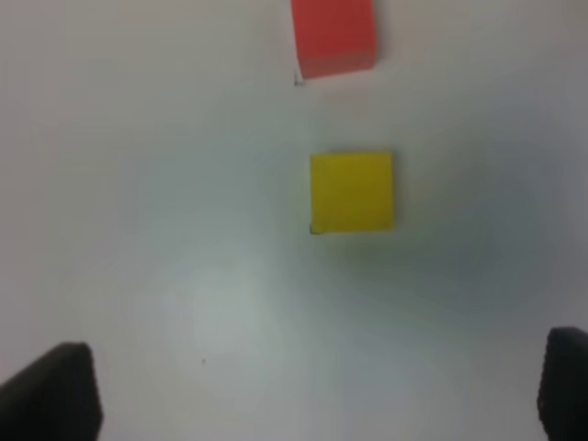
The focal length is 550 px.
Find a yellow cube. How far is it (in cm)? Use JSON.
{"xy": [353, 192], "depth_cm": 27.3}
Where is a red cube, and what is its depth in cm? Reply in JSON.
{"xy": [333, 38], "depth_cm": 27.6}
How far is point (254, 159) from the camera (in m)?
0.315
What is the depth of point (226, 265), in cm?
31.4
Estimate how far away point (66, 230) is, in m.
0.320
